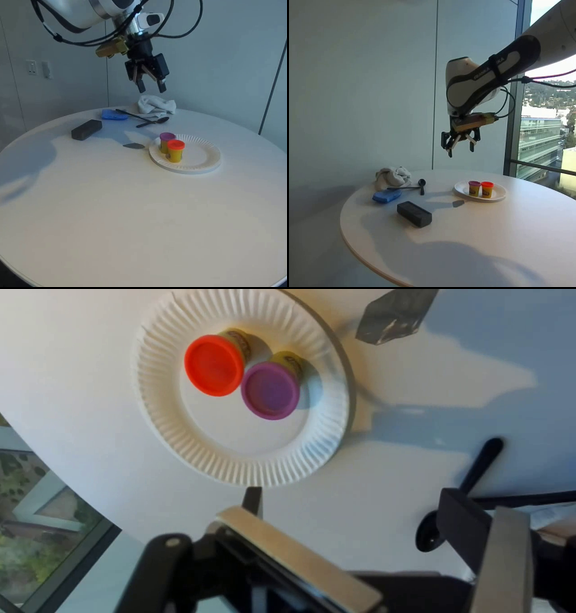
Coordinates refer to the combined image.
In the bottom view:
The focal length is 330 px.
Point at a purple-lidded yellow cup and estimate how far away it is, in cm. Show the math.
Location: (272, 388)
Opposite edges: (242, 378), (300, 390)
Size in pixels = sqrt((300 - 242)**2 + (390 - 378)**2) = 59 px
True size ~ 4.8 cm
Depth = focal length * true size / size in pixels = 330 * 4.8 / 59 = 26.8 cm
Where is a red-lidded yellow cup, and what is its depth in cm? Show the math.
Location: (215, 364)
Opposite edges: (209, 395), (218, 335)
Size in pixels = sqrt((218 - 209)**2 + (395 - 335)**2) = 61 px
True size ~ 5.1 cm
Depth = focal length * true size / size in pixels = 330 * 5.1 / 61 = 27.6 cm
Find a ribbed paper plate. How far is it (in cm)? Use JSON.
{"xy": [252, 473], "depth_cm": 39.1}
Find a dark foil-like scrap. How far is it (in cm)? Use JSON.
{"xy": [398, 316], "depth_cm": 27.1}
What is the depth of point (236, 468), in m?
0.395
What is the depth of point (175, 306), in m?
0.294
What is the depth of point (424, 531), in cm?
38.7
